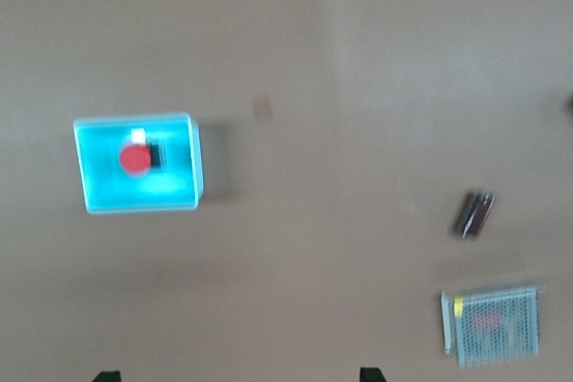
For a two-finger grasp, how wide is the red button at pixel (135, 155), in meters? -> 0.037 m.
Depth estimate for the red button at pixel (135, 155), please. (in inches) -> 18.8 in.
